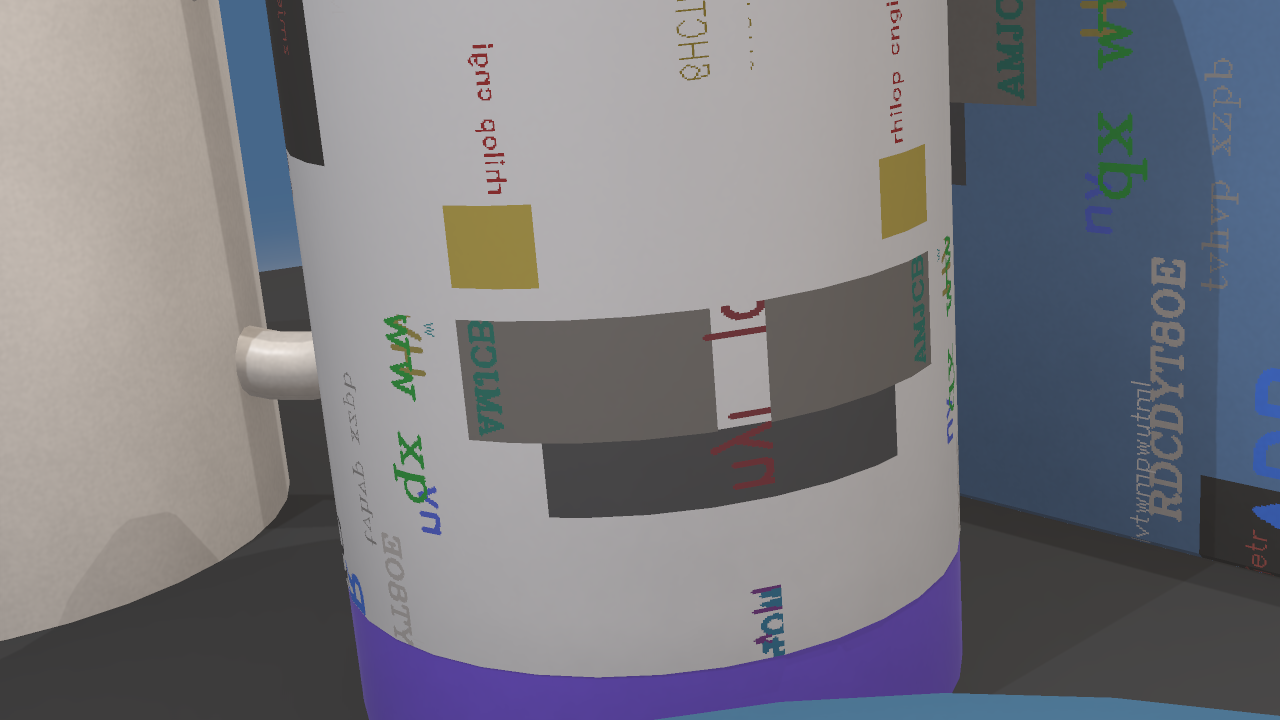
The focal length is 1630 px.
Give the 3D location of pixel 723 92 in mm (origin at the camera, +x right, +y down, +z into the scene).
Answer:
(7, -23, 139)

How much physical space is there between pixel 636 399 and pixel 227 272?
10.3 cm

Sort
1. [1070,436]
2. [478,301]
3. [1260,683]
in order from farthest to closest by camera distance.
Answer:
1. [1070,436]
2. [1260,683]
3. [478,301]

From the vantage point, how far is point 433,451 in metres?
0.153

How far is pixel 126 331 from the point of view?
211mm

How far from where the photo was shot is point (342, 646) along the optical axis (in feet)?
0.652

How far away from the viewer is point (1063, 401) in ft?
0.696

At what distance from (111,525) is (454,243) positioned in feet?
0.302

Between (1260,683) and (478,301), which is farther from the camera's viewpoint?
(1260,683)

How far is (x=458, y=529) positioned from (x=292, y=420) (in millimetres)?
143

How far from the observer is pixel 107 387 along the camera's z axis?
21.0 cm

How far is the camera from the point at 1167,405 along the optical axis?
0.201 metres

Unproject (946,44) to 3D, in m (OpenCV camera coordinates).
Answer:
(0.031, -0.032, 0.163)

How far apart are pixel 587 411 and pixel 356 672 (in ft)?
0.207

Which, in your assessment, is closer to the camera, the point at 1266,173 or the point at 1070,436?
the point at 1266,173

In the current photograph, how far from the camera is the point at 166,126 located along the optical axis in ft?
0.703

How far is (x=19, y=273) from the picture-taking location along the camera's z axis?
20.0 cm

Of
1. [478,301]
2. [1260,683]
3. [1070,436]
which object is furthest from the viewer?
[1070,436]

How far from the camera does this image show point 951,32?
21.1 cm

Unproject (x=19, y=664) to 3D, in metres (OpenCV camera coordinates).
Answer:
(-0.077, 0.038, 0.201)

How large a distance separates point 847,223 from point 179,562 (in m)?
0.117

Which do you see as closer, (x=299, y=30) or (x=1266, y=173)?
(x=299, y=30)
